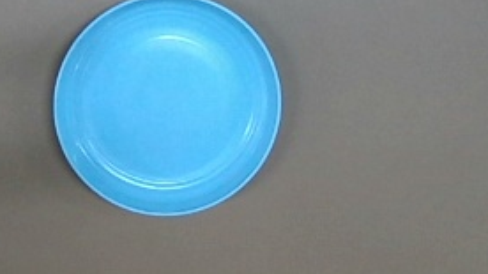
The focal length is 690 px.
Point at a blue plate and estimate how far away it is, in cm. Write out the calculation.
Pixel: (167, 85)
Edge pixels: (55, 104), (280, 104)
Size in pixels = 280 − 55 = 225 px
Real size ≈ 19.5 cm
Depth = focal length × real size ÷ size in pixels = 690 × 19.5 ÷ 225 = 59.8 cm
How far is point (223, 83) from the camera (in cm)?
61.1
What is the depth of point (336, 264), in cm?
65.3
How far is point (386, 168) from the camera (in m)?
0.64
